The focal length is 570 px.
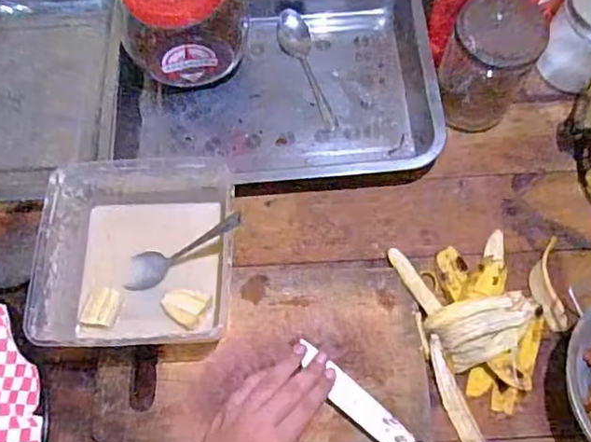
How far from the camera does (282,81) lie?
0.637 metres

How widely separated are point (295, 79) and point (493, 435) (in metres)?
0.412

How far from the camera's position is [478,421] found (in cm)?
51.1

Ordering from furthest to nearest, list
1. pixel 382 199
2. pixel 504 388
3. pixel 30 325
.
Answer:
pixel 382 199
pixel 504 388
pixel 30 325

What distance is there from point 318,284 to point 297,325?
4.4 cm

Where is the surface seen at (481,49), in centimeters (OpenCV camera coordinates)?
(16.6, -15.3, 50.3)

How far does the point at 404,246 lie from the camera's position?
0.576m

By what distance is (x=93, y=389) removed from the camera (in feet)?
1.707

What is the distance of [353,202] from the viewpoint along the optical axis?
58.4 cm

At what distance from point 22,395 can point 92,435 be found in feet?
0.252

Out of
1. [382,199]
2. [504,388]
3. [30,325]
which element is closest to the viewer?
[30,325]

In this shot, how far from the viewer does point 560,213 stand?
58.3cm

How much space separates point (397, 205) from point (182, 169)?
222 millimetres

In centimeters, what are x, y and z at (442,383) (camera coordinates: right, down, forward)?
(13.4, 14.9, 52.2)

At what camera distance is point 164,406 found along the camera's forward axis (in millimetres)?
510

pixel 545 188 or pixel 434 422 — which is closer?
pixel 434 422

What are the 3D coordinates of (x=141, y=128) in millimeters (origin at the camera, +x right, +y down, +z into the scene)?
(-171, -103, 621)

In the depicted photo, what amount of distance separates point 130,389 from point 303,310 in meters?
0.173

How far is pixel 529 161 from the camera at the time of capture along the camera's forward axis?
592mm

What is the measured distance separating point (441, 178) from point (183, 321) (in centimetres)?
29.8

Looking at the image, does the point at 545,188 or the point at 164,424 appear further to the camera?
the point at 545,188

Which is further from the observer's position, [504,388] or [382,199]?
[382,199]

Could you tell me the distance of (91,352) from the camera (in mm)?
528
